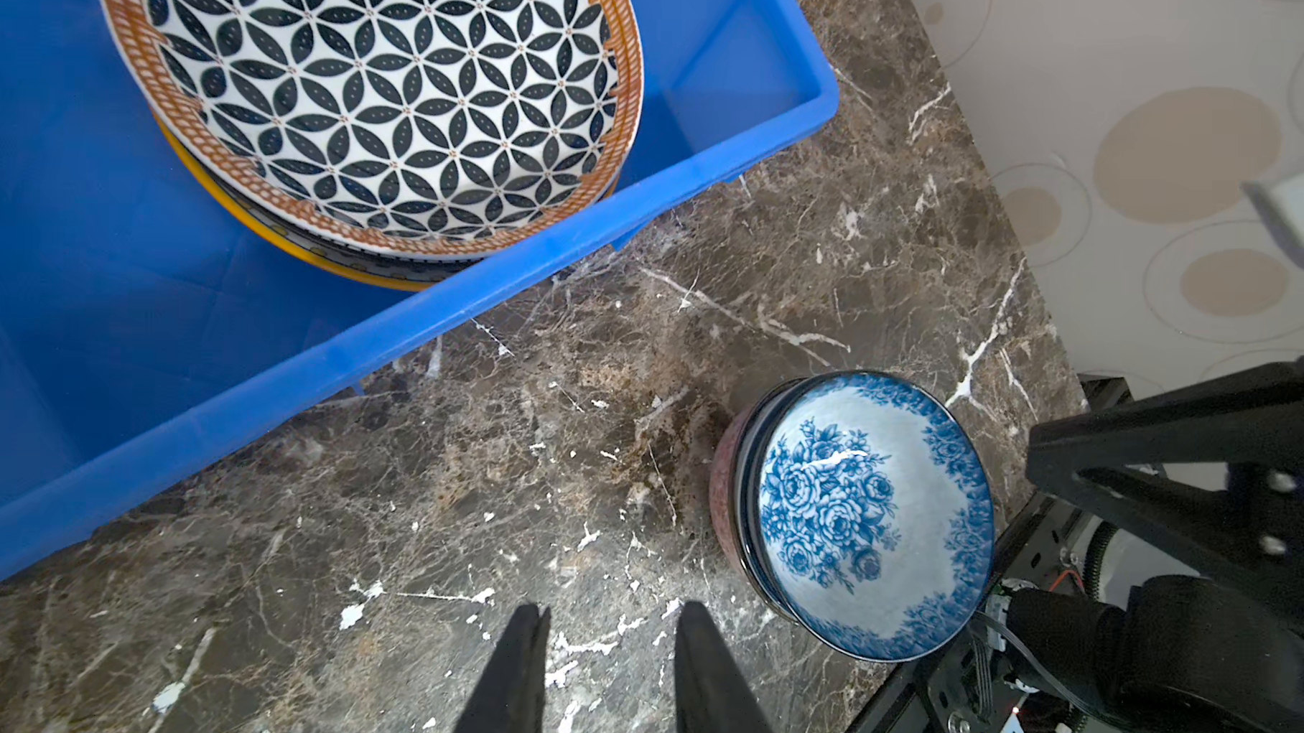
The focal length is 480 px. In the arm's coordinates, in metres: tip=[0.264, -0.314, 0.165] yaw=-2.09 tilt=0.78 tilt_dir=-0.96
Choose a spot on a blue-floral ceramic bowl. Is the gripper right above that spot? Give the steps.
Blue-floral ceramic bowl: pixel (866, 503)
Spot straight below the gripper: (476, 540)
Offset right in the image ≈ 0.197 m
Offset up in the image ≈ 0.015 m
Image right, in the arm's axes = (cos(yaw), sin(yaw)) = (cos(-2.09), sin(-2.09)) = (-0.496, -0.868)
Image up, in the arm's axes = (-sin(yaw), cos(yaw)) = (0.868, -0.496)
Move = offset right · image right + offset up · image up = 0.197 · (-0.496, -0.868) + 0.015 · (0.868, -0.496) = (-0.085, -0.178) m
Goal = tip + move = (0.264, -0.314) + (-0.085, -0.178) = (0.179, -0.492) m
Distance to move = √((-0.085)² + (-0.178)²) = 0.197 m
Lined up (within 0.02 m)? 0.197 ≥ 0.02, so no
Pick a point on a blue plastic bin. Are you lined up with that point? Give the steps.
Blue plastic bin: pixel (128, 335)
Spot straight below the gripper: (476, 540)
Offset right in the image ≈ -0.140 m
Offset up in the image ≈ 0.080 m
Image right, in the arm's axes = (cos(yaw), sin(yaw)) = (cos(-2.09), sin(-2.09)) = (-0.496, -0.868)
Image up, in the arm's axes = (-sin(yaw), cos(yaw)) = (0.868, -0.496)
Move = offset right · image right + offset up · image up = -0.140 · (-0.496, -0.868) + 0.080 · (0.868, -0.496) = (0.139, 0.082) m
Goal = tip + move = (0.264, -0.314) + (0.139, 0.082) = (0.403, -0.232) m
Distance to move = √(0.139² + 0.082²) = 0.161 m
Lined up (within 0.02 m)? 0.161 ≥ 0.02, so no
